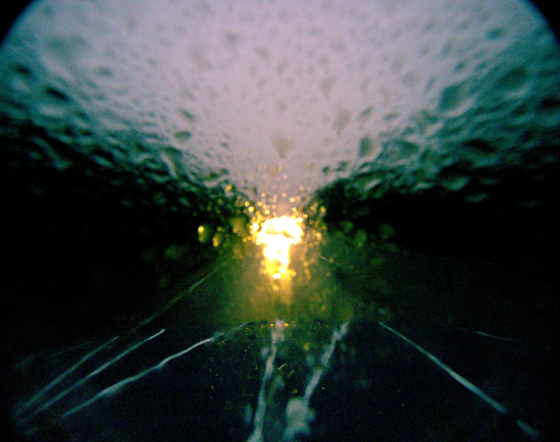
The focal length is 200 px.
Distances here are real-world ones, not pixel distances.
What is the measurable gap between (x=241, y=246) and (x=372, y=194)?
2442 cm

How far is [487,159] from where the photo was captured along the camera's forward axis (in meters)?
12.1

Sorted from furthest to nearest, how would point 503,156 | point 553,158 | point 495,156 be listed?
1. point 495,156
2. point 503,156
3. point 553,158

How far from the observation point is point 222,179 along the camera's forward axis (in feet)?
181

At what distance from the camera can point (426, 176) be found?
13994 mm

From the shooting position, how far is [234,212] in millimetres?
30612

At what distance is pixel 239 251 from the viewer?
1181 centimetres

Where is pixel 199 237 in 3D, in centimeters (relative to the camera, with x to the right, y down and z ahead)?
(-763, 137, 1832)

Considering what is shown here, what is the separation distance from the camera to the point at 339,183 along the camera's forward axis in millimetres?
39790

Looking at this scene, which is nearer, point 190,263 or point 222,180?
point 190,263

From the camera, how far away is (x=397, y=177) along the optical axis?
2374 centimetres

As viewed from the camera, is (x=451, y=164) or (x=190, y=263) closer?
(x=190, y=263)

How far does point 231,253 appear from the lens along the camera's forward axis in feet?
36.3

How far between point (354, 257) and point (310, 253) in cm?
222

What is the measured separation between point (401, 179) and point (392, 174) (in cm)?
190

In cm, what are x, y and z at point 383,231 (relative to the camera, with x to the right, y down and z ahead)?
(931, 74, 1793)

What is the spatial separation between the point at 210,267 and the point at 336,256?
5526 mm

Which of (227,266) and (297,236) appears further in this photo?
(297,236)

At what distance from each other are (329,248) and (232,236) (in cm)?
1816

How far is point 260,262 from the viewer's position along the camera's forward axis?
314 inches

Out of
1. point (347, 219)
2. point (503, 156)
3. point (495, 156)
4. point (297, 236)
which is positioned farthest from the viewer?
point (347, 219)

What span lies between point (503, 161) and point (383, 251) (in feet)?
26.9

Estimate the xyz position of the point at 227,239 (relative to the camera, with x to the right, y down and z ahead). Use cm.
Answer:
(-751, 224, 2732)
